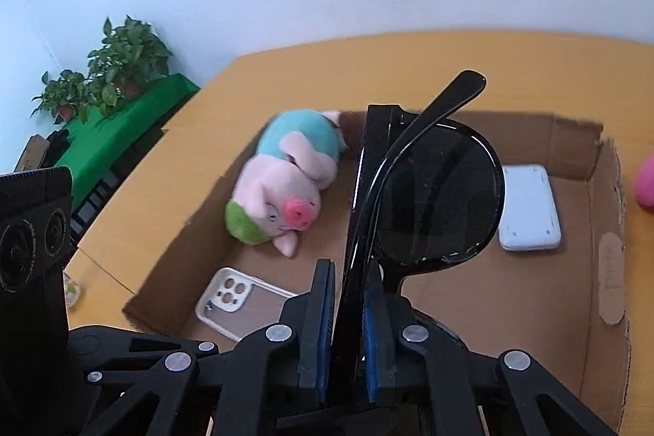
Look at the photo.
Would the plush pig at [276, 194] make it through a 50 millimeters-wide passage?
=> No.
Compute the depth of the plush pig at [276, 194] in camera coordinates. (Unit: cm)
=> 34.0
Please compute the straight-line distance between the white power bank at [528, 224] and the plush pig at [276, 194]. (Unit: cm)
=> 25.7
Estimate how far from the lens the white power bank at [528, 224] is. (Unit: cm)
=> 28.3
